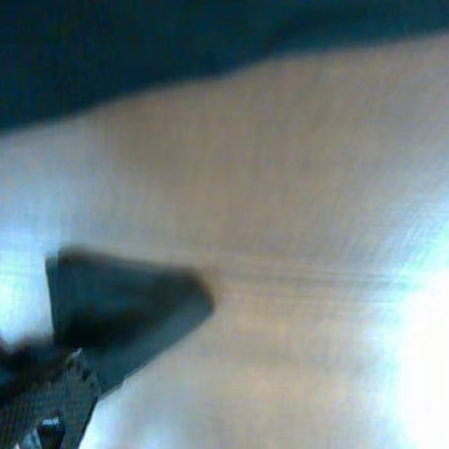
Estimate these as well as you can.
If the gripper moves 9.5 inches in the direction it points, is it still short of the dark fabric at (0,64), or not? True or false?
false
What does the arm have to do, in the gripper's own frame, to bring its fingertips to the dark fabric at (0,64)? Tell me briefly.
Shift 6 inches left, 2 inches up and 7 inches forward.
